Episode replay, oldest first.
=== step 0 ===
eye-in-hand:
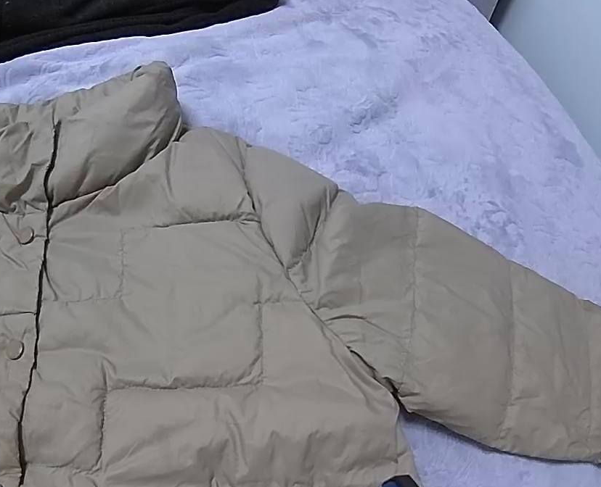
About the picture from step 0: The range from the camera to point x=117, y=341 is 27.5 cm.
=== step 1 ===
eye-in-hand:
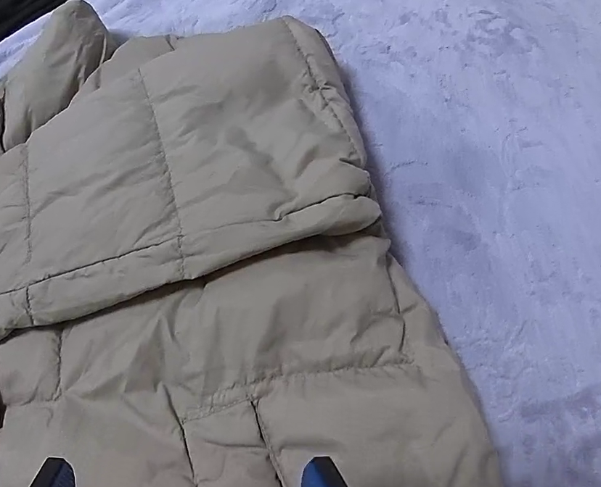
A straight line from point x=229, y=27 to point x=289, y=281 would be 25.5 cm long.
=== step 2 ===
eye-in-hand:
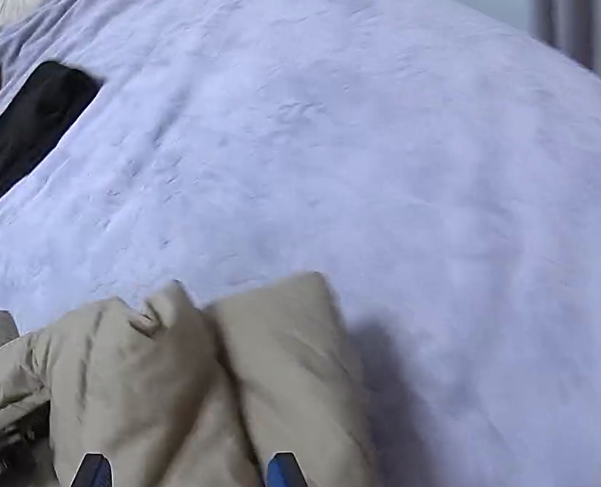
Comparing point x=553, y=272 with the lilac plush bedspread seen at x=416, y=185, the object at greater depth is the lilac plush bedspread seen at x=416, y=185.
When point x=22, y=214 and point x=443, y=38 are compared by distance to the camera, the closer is point x=443, y=38.
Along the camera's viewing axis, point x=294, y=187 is 36.9 cm out.
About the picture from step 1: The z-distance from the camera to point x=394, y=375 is 18.4 cm.
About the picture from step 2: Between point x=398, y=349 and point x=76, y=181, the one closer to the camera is point x=398, y=349.
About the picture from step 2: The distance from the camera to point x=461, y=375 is 23.8 cm.
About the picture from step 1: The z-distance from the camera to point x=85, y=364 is 21.7 cm.
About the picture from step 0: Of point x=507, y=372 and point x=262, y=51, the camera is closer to point x=507, y=372.
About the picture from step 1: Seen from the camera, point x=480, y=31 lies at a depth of 30.2 cm.
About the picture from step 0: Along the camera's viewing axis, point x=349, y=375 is 27.3 cm out.
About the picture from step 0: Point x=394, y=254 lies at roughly 33.6 cm from the camera.
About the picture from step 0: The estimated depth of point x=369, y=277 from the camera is 31.5 cm.
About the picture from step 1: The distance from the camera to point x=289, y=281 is 20.3 cm.
